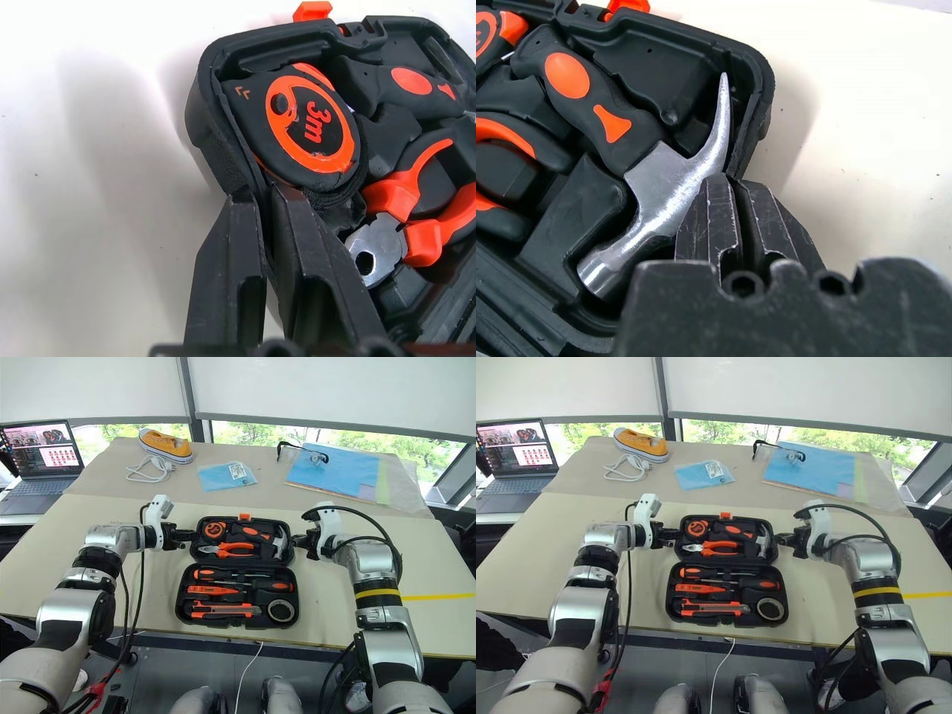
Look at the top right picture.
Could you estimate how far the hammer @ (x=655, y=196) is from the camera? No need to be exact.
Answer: Approximately 4 inches.
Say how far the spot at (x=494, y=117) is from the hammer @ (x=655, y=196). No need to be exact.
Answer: Approximately 4 inches.
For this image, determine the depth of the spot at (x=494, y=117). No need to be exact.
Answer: Approximately 6 inches.
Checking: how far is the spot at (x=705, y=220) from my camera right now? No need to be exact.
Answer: Approximately 3 inches.
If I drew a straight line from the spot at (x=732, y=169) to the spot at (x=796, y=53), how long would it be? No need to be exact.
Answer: Approximately 3 inches.
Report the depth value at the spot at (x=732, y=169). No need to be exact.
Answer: Approximately 4 inches.
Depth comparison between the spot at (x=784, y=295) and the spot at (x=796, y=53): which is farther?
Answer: The spot at (x=796, y=53).
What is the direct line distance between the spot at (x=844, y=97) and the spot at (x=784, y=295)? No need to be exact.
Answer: Approximately 5 inches.
